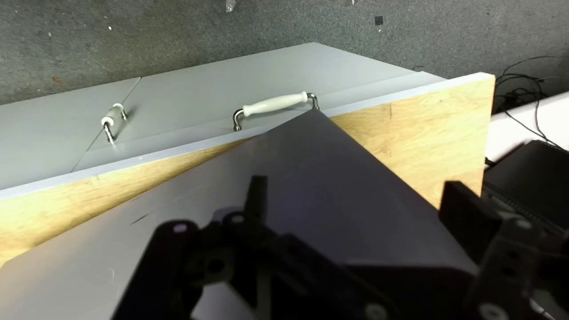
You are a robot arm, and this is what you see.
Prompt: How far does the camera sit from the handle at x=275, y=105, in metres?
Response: 0.473 m

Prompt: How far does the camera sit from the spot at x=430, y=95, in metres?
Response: 0.443 m

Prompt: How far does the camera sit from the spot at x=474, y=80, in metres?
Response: 0.453 m

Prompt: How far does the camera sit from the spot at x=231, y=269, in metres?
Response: 0.117 m

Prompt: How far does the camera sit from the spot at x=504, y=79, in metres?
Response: 1.466 m

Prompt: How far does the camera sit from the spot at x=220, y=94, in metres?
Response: 0.664 m

